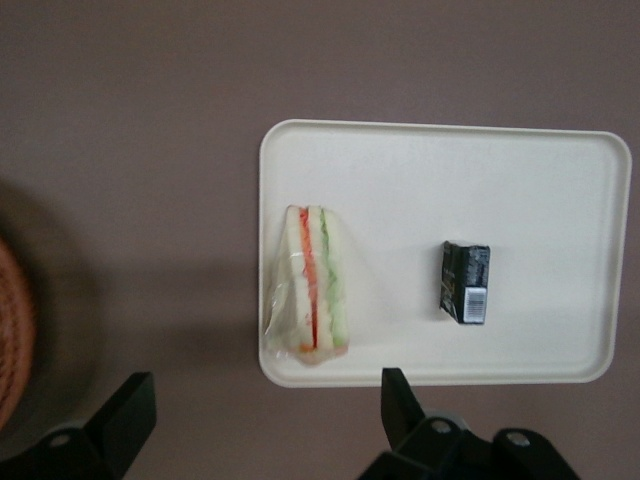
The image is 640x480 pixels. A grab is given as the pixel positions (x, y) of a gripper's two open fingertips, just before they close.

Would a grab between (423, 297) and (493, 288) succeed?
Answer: Yes

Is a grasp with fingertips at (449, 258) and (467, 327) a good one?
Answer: No

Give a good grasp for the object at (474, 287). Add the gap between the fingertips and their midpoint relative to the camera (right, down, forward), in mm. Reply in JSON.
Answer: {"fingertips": [[424, 278], [495, 282]], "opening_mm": 71, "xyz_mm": [133, 34, 374]}

